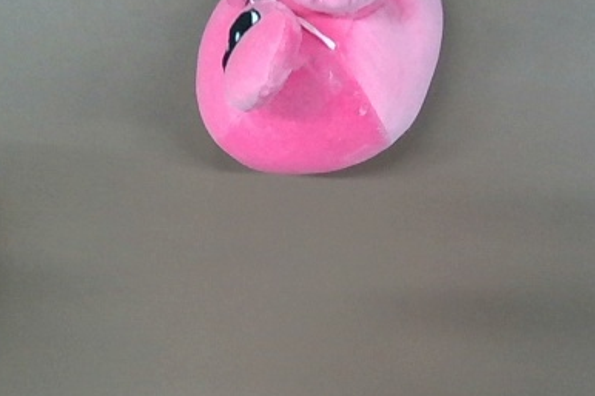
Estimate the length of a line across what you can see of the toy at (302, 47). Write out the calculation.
Real size ≈ 15.3 cm
Edge pixels: (207, 23), (429, 81)
Apparent size = sqrt((429 - 207)^2 + (81 - 23)^2) = 229 px
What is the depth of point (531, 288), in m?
0.56
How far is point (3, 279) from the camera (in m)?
0.55
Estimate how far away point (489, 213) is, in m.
0.53
